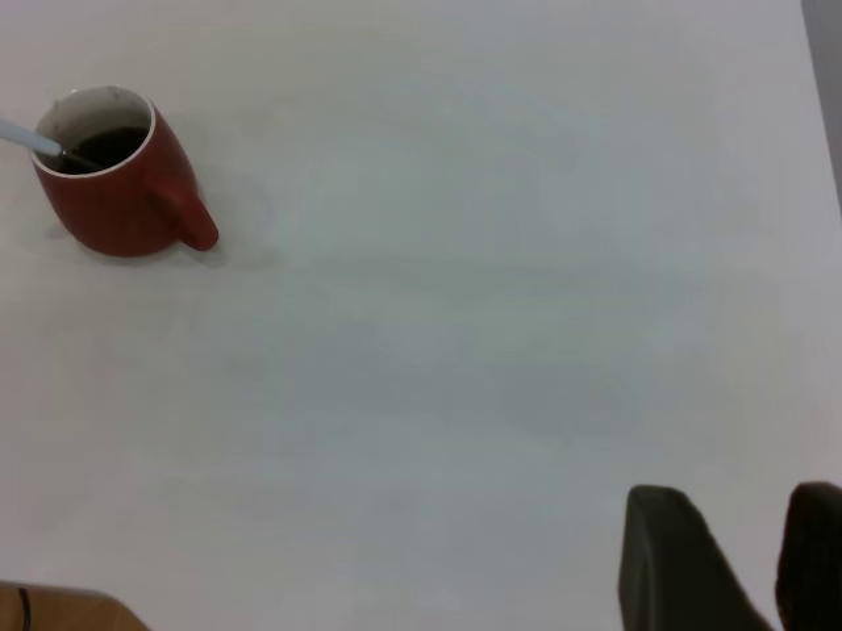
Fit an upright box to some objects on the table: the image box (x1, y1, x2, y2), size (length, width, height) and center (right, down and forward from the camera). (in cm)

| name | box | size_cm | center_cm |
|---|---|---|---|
| red mug | [32, 85, 218, 258] | [9.9, 9.1, 9.2] | [-20.1, -9.2, 55.3] |

